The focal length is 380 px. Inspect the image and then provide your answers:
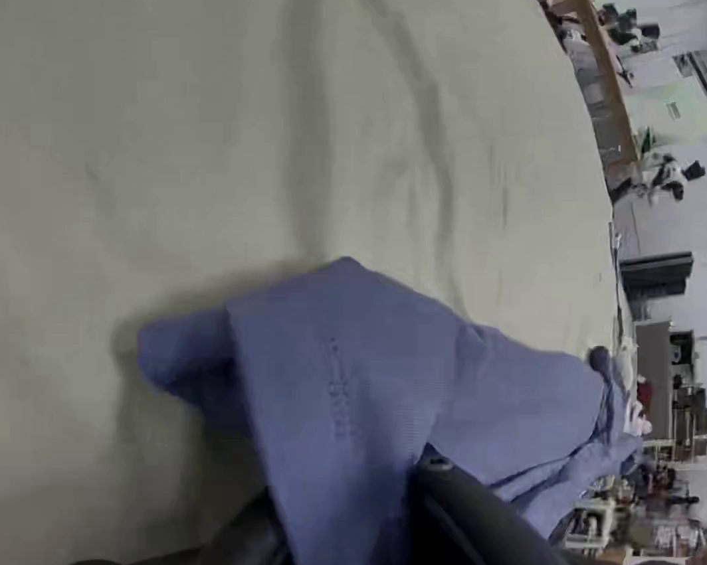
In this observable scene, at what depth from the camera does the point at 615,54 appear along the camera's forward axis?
3.059 metres

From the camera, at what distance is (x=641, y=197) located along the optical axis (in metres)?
3.567

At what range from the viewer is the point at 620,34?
2.859 meters

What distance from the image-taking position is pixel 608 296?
666 millimetres

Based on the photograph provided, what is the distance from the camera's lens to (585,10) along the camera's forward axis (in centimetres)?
107.7

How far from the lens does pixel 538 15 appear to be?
29.26 inches

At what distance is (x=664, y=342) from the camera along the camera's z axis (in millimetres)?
2905
